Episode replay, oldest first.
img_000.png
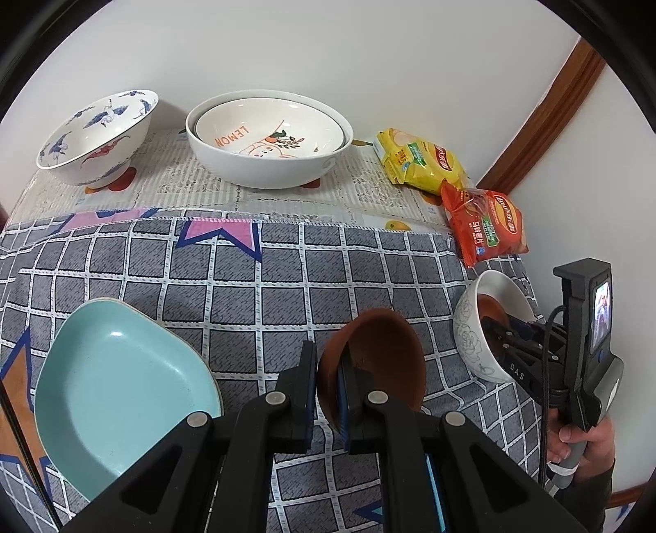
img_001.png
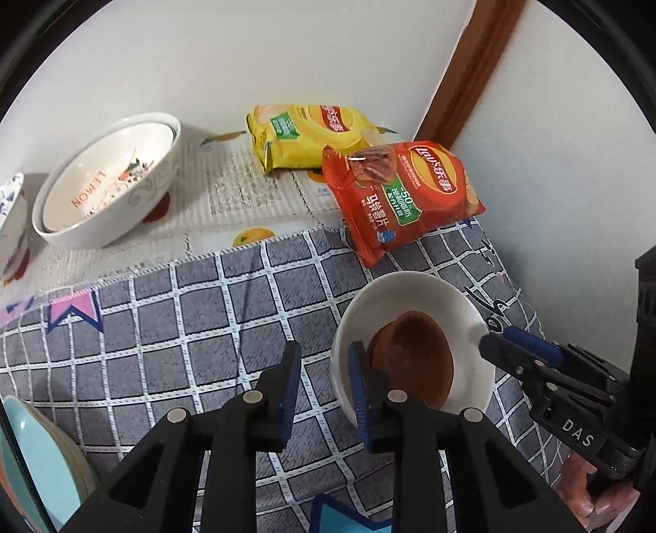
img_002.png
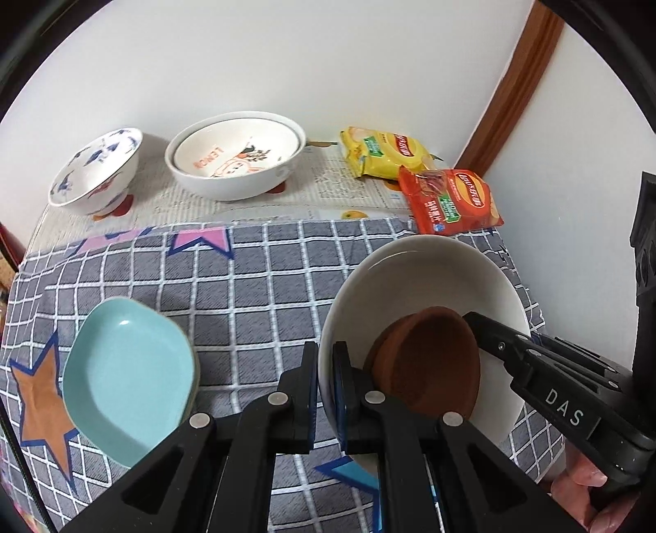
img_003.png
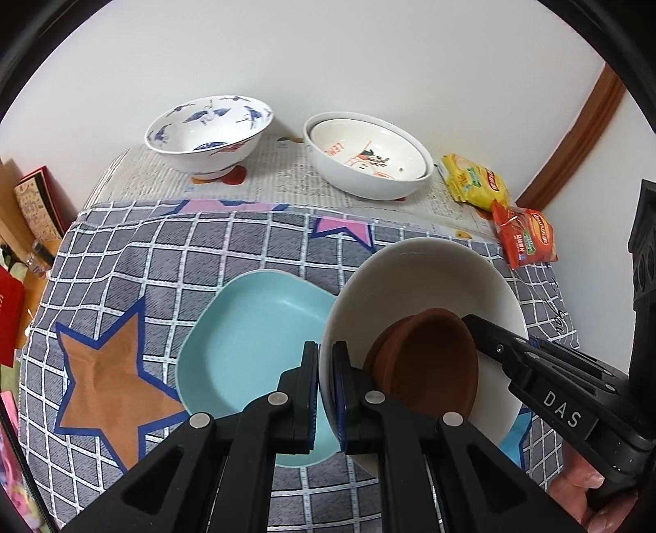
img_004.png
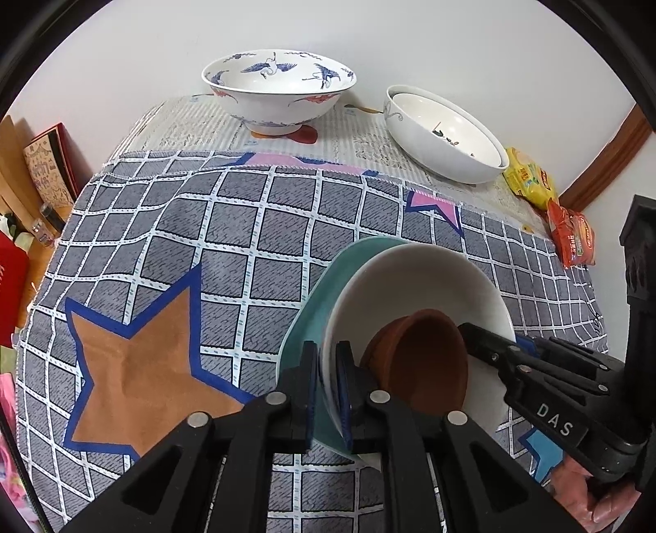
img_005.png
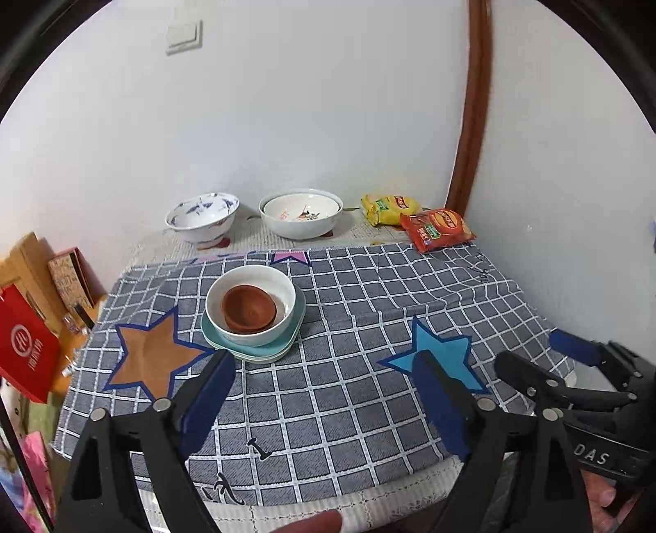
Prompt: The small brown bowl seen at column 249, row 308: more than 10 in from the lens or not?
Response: Yes

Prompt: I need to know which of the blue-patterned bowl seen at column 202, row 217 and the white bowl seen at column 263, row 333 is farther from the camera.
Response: blue-patterned bowl

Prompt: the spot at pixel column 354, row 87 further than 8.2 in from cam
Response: Yes

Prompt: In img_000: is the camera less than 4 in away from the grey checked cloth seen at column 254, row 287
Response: No

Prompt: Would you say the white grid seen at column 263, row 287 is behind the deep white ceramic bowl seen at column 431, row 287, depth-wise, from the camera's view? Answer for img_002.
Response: Yes

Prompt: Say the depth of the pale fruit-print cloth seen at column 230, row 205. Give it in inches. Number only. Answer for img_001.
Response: 9.4

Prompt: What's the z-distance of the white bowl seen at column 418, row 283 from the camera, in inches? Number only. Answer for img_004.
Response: 5.5

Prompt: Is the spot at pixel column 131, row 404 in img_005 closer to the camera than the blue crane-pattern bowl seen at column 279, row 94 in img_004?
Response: No

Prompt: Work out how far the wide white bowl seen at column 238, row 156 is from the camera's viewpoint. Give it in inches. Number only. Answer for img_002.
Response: 13.7

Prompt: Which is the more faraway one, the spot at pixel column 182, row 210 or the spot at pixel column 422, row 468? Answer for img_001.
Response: spot at pixel column 182, row 210

